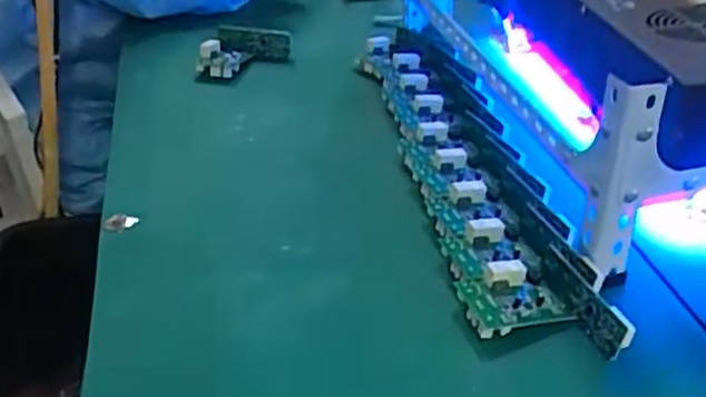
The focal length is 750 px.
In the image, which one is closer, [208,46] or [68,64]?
[208,46]

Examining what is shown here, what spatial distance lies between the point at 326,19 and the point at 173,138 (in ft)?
0.883

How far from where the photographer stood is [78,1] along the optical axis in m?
1.016

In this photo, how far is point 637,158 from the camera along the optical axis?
52.1cm

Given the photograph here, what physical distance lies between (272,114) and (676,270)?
417 mm

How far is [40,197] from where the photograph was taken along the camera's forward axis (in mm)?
997

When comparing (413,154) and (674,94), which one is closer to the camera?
(674,94)

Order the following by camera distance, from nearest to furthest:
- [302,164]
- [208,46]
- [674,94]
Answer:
[674,94] < [302,164] < [208,46]

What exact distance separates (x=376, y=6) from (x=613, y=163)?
58.1 cm

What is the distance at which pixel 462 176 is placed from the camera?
67.9cm

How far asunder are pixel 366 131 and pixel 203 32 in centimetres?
27.6

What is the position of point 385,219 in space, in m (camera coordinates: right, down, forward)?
(0.029, 0.018, 0.667)

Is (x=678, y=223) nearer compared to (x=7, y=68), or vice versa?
(x=678, y=223)

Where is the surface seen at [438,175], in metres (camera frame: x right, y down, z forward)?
(0.078, -0.021, 0.682)

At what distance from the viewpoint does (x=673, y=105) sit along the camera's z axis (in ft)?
1.724

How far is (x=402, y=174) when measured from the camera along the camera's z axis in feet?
2.315

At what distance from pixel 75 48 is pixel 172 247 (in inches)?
23.79

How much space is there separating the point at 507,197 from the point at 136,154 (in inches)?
17.75

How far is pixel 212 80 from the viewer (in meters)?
0.884

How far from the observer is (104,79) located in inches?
45.08

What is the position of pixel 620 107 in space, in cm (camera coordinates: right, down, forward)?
(17.8, -6.0, 49.8)

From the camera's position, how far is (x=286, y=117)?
0.790 metres

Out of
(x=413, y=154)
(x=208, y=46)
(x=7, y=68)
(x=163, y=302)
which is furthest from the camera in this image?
(x=7, y=68)
